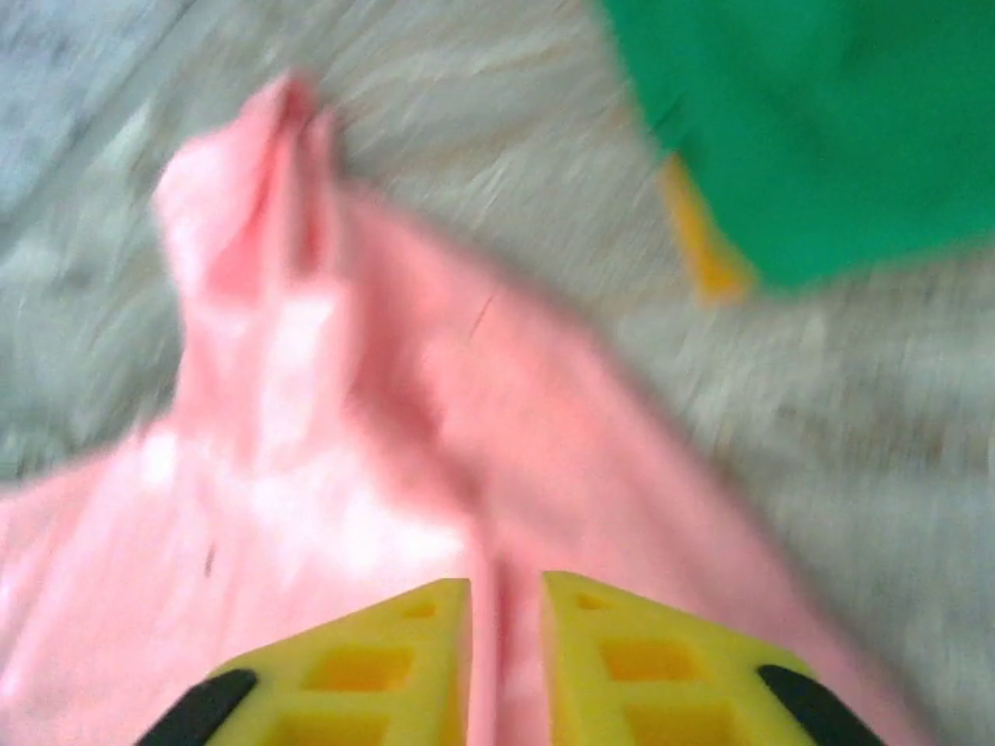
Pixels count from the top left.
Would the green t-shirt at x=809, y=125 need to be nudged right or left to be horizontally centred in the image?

left

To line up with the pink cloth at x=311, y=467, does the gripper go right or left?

left

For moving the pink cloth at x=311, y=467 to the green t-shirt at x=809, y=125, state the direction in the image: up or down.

up

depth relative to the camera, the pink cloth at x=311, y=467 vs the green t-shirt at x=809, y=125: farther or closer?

farther

